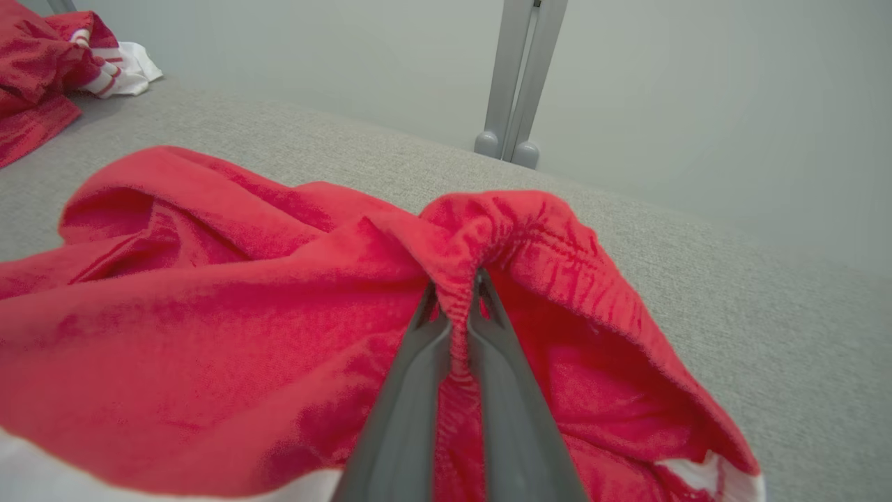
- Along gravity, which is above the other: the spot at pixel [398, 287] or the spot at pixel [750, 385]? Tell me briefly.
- The one that's higher is the spot at pixel [398, 287].
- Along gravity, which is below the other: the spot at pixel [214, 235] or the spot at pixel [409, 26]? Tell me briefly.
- The one that's lower is the spot at pixel [409, 26].
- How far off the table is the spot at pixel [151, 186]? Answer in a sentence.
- Measured up from the table, the spot at pixel [151, 186] is at 59 mm.
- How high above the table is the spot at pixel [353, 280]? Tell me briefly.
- The spot at pixel [353, 280] is 53 mm above the table.
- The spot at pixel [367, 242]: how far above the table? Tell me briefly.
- The spot at pixel [367, 242] is 59 mm above the table.
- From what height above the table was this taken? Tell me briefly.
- The camera is 139 mm above the table.
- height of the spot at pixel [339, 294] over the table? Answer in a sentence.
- Measured up from the table, the spot at pixel [339, 294] is at 47 mm.
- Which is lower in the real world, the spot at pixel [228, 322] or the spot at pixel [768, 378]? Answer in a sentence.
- Of the spot at pixel [228, 322] and the spot at pixel [768, 378], the spot at pixel [768, 378] is lower.
